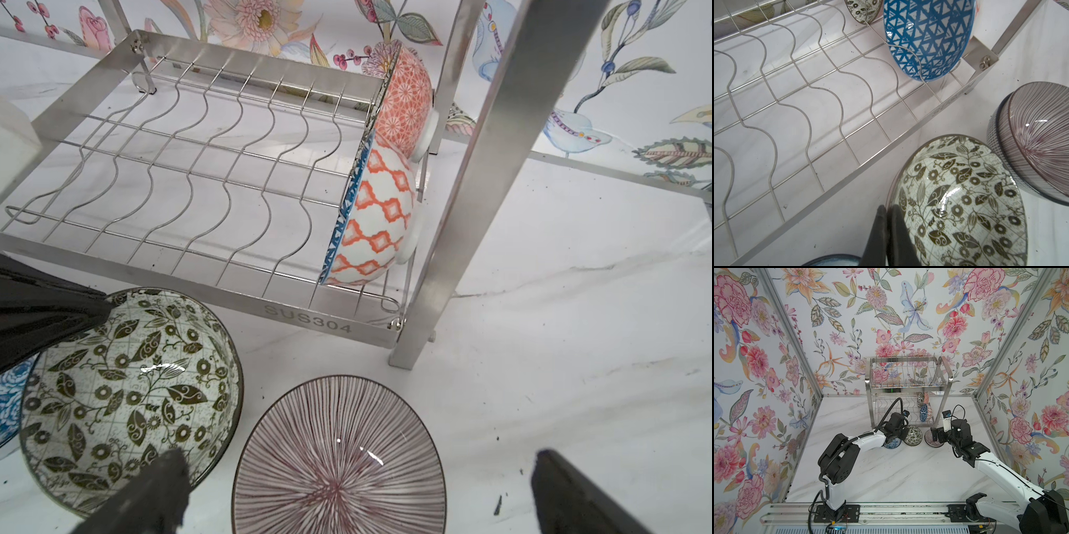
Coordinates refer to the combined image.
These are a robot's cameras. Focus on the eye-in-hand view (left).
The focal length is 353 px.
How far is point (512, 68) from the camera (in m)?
0.11
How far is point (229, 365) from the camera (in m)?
0.22
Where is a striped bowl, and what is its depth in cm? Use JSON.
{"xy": [338, 492], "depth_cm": 22.6}
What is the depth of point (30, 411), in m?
0.20
